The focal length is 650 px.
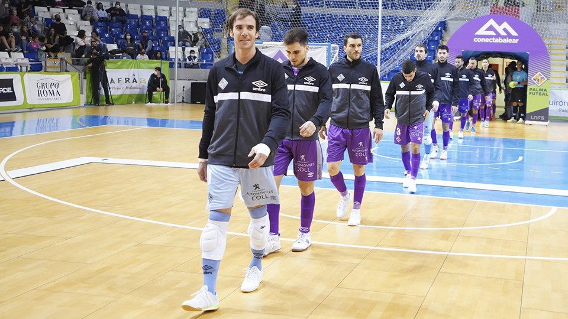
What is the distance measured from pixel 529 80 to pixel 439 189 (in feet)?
44.9

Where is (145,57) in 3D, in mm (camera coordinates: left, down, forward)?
(5482, -4032, 25531)

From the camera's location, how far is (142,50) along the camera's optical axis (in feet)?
83.3

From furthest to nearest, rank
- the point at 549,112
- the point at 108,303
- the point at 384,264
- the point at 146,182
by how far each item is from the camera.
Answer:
the point at 549,112 > the point at 146,182 > the point at 384,264 > the point at 108,303

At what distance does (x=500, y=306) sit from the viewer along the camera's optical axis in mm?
4551

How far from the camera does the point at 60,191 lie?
8.49m

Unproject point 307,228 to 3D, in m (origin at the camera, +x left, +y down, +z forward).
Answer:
(-0.22, 0.65, 6.09)

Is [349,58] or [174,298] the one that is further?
[349,58]

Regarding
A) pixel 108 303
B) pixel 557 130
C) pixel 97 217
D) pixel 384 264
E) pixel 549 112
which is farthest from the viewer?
pixel 549 112

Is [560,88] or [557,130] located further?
[560,88]

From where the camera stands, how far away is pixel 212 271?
14.4ft

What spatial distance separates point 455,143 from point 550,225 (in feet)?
27.0

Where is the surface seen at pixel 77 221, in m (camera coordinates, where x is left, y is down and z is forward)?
(2.21, 0.67, 6.90)

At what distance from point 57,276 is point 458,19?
24.8 m

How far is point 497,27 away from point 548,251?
623 inches

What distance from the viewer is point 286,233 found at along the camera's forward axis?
671 cm

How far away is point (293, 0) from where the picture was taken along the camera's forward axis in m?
24.3

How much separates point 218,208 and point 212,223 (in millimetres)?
111

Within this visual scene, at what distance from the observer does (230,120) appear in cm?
447

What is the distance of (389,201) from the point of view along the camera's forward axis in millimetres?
8500

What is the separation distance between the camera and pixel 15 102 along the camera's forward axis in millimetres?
19609

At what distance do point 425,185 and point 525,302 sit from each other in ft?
17.1

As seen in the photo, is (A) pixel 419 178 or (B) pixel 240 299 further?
(A) pixel 419 178
